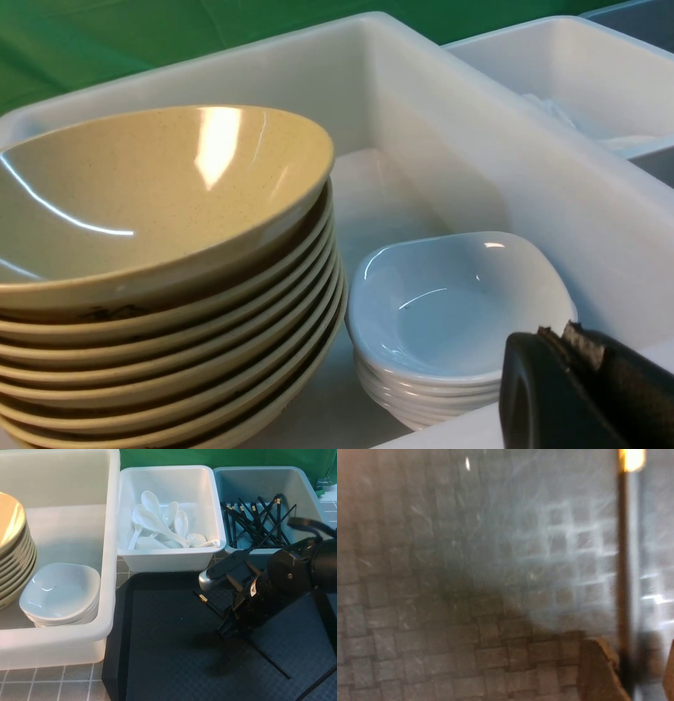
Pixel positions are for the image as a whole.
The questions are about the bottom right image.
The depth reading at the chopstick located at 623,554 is 4.8 in.
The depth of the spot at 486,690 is 4.9 in.
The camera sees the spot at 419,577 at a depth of 5.0 in.
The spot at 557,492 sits 5.0 in from the camera.
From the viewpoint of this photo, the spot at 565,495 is 5.0 in away.
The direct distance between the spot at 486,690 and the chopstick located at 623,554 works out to 3.0 in.
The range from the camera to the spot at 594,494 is 4.9 in.
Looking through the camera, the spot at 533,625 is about 4.9 in away.
